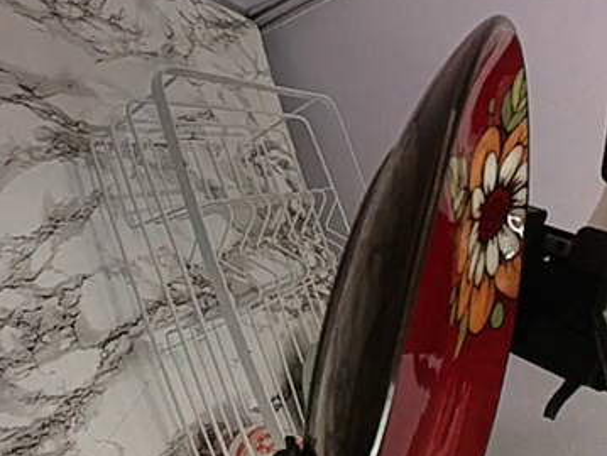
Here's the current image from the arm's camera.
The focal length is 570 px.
Does the spot at pixel (584, 38) or the spot at pixel (513, 242) sit farther from the camera?
Answer: spot at pixel (584, 38)
Does the spot at pixel (93, 340) or the spot at pixel (399, 88) sit farther from the camera?
Answer: spot at pixel (399, 88)
Does the spot at pixel (61, 215) or the spot at pixel (288, 423) sit farther from the camera?
Answer: spot at pixel (288, 423)
Compute the depth of the spot at pixel (350, 389) in camera coordinates. [centimetres] Leave out the unit.
Answer: 7.7
What's the spatial distance between the spot at pixel (61, 215) and the spot at pixel (584, 38)? [centimetres] Leave out the unit.
Answer: 62.8
If you stretched a string from the spot at pixel (399, 88) straight to the spot at pixel (513, 242), how long would it be? [centimetres] Leave out the unit.
Answer: 60.4
